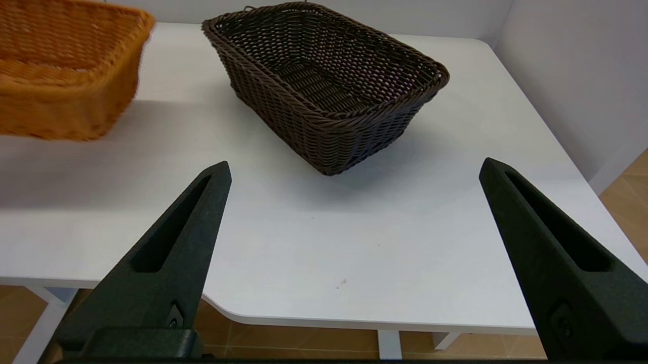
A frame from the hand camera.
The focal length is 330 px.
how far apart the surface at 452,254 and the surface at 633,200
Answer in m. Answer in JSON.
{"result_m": 1.452}
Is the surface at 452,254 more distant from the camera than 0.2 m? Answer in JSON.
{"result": true}
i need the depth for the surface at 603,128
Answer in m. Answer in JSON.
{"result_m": 0.424}
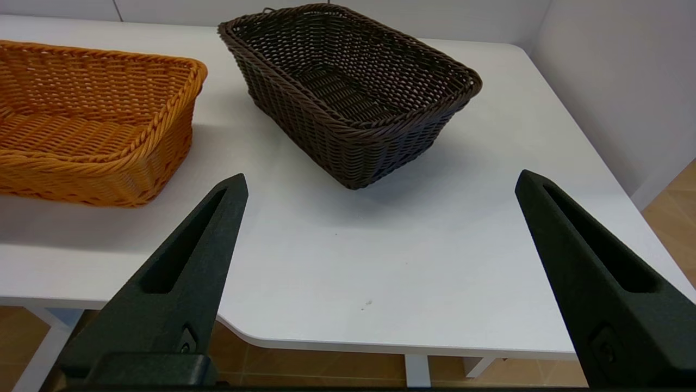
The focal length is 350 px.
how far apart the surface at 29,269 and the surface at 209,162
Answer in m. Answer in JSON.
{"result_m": 0.182}
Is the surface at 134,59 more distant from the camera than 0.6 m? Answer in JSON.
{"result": false}
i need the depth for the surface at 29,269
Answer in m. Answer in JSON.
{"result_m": 0.291}
